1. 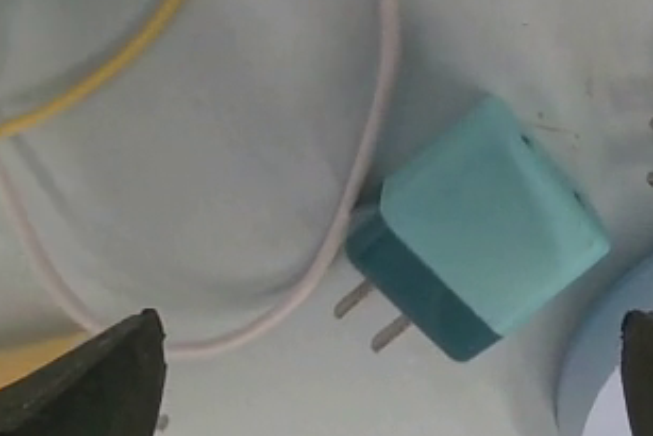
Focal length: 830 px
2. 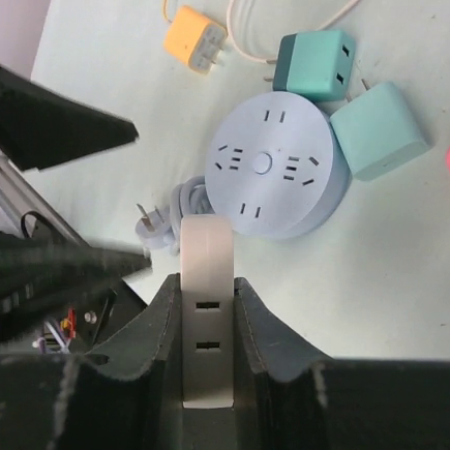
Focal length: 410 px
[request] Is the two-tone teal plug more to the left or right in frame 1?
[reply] right
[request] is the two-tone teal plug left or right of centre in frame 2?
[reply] right
